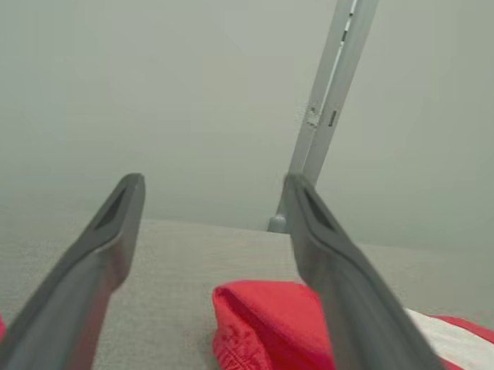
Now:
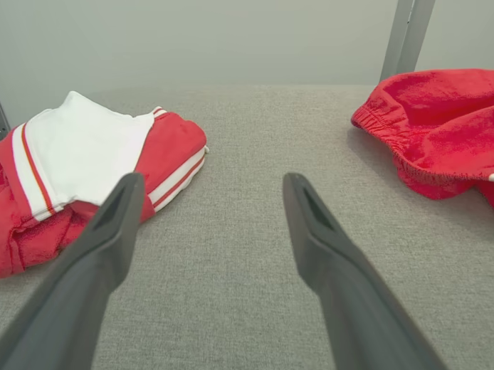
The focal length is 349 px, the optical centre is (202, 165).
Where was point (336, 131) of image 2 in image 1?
[209, 330]
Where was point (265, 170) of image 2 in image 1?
out of view
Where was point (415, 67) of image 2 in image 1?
hidden
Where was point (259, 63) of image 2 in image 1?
[159, 175]
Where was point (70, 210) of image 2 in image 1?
out of view
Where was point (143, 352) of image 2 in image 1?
out of view
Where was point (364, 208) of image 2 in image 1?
out of view
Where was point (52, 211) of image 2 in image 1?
out of view
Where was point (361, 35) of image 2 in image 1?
[262, 163]
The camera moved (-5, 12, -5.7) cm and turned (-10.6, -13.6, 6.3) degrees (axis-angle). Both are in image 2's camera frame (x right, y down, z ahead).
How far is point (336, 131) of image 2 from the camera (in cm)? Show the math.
In image 1: (209, 330)
Lens distortion: small
Corrected for the turn = (209, 330) rotated by (10.6, 13.6, -6.3) degrees = (305, 255)
Parallax in y = 255 - 131 = 124 px
Pixels from centre = 255 - 165 = 90 px
Depth = (focal length * move down - pixels from centre * move ahead) / parallax = (349 * 12 - 90 * (-5.7)) / 124 = (4188 - (-513)) / 124 = 4701 / 124 = 37.9 cm
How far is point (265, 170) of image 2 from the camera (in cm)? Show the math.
In image 1: out of view, so can't triangulate
Estimated depth: about 32.5 cm
